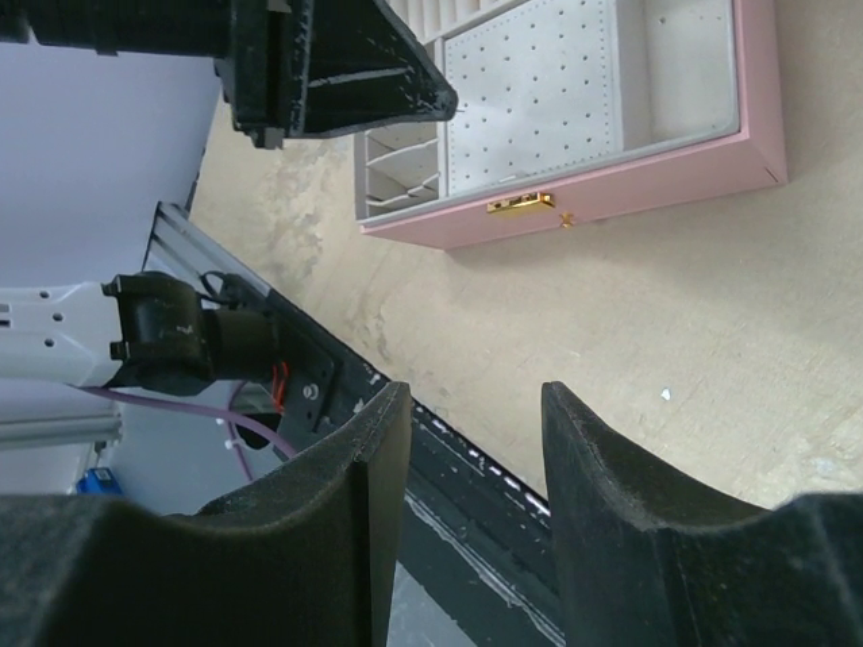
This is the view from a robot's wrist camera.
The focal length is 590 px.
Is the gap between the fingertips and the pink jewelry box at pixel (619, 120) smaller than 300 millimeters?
yes
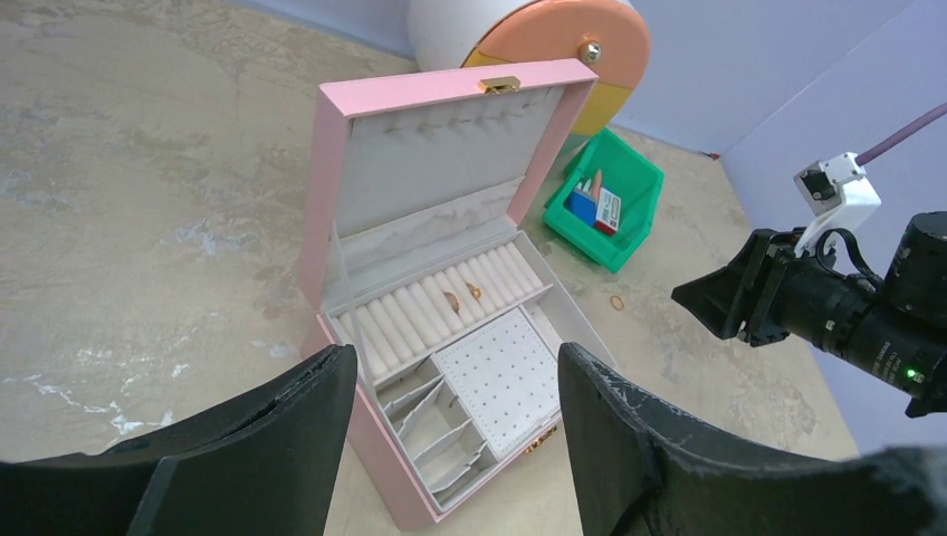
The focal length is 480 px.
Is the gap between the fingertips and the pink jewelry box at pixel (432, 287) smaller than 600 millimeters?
yes
